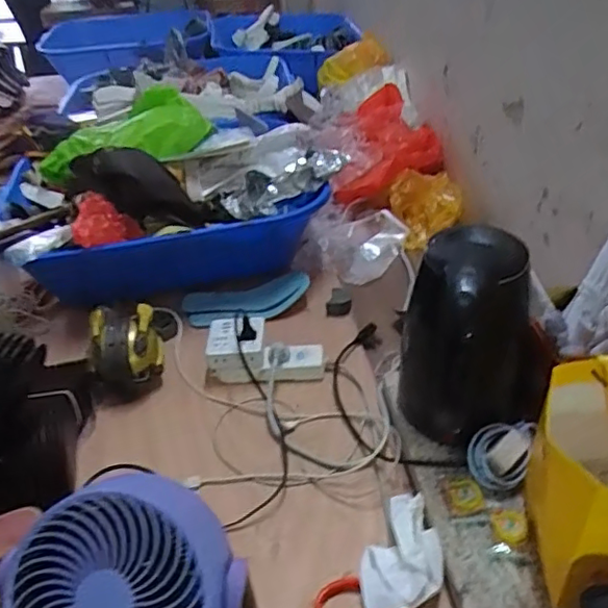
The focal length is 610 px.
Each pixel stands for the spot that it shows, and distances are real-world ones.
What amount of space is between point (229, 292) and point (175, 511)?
641mm

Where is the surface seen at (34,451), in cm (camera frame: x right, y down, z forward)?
(-33.2, 18.2, 74.6)

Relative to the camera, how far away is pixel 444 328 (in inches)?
25.61

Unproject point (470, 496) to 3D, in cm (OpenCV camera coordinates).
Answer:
(19.1, 22.1, 69.6)

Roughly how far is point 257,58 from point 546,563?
1.691 m

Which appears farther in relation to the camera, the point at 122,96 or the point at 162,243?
the point at 122,96

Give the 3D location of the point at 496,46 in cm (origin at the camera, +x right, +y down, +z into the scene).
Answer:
(34.2, -45.9, 107.8)

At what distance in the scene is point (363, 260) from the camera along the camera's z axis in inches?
48.38

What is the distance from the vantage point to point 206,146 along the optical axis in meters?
1.234

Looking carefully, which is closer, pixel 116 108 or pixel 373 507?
pixel 373 507

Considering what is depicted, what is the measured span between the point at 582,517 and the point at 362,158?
3.235 feet

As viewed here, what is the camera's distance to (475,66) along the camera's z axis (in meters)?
1.163

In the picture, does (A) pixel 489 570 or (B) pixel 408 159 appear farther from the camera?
(B) pixel 408 159

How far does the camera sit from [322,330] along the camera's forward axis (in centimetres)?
103.9

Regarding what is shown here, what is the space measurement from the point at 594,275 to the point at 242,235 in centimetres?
53.7

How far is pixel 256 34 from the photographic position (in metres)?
2.213

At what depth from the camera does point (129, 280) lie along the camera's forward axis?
1.066m

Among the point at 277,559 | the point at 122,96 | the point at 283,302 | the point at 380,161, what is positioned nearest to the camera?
the point at 277,559

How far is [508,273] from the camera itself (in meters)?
0.634

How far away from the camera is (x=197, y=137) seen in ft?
4.196

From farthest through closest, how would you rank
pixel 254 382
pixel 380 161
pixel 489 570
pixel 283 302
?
pixel 380 161, pixel 283 302, pixel 254 382, pixel 489 570

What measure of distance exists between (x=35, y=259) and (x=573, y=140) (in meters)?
0.820

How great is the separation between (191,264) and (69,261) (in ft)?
0.653
